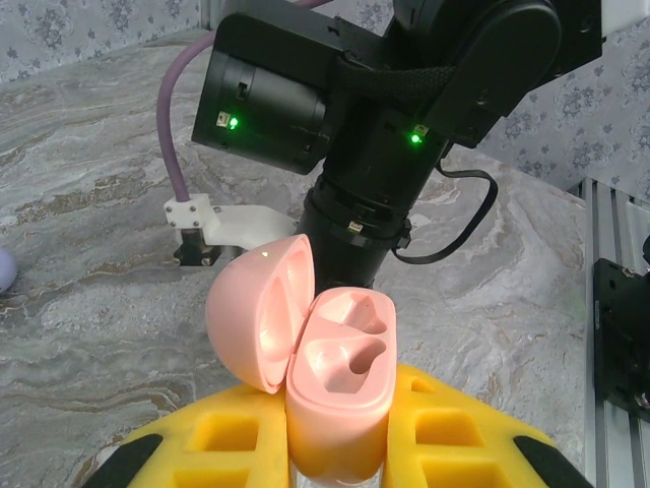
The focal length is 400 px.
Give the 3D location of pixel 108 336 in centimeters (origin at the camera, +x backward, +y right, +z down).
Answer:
(-29.3, -16.4, 6.8)

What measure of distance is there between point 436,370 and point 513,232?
0.24 metres

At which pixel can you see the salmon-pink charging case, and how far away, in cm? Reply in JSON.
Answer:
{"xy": [340, 381], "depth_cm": 7.9}

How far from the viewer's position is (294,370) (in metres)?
0.07

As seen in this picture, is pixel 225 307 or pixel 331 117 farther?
pixel 331 117

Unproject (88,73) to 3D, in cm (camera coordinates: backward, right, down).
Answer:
(-53.1, -32.5, -23.0)

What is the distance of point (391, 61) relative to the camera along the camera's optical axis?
185 mm

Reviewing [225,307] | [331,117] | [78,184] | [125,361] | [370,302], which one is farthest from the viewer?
[78,184]

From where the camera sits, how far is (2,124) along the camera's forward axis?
425 mm

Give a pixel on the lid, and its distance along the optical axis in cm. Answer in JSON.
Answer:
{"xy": [259, 310], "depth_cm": 6.7}

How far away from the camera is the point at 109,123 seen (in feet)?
1.53

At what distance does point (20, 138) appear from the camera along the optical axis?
0.42m

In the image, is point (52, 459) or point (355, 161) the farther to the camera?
point (52, 459)

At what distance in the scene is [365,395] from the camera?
0.07 metres

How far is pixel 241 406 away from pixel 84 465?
235 millimetres

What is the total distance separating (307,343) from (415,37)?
13.8 centimetres

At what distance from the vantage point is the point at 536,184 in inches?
23.13

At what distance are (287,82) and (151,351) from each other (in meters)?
0.22

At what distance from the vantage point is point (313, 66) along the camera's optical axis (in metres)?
0.17
